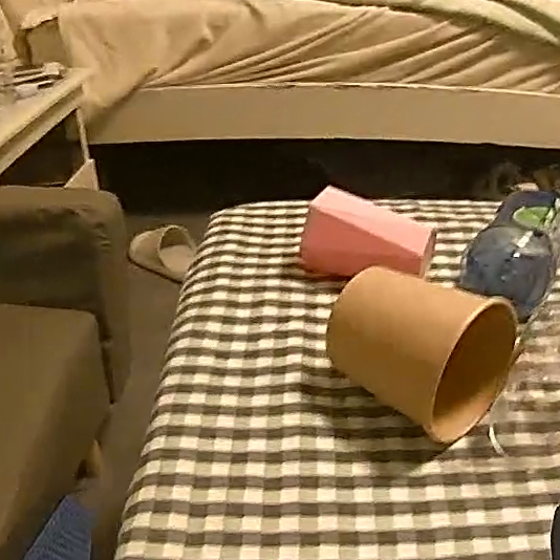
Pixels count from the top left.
- Would the brown paper cup sit on the right once the photo is rotated through 180 degrees?
= no
- If this photo were printed mirror-reversed across a two-page spread, which page would the brown paper cup be on, right or left?
= left
